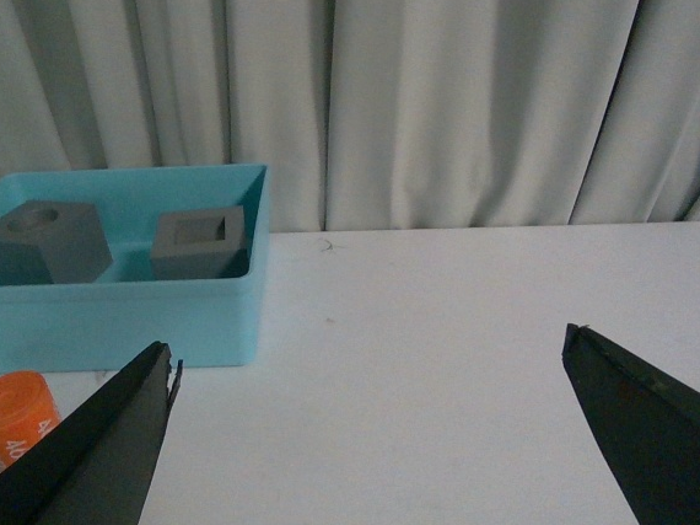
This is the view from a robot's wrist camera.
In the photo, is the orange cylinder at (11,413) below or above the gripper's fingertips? Below.
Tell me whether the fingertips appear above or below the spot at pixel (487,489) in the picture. Above.
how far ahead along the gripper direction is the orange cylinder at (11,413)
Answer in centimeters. 12.9
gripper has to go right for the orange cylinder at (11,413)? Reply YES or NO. NO.
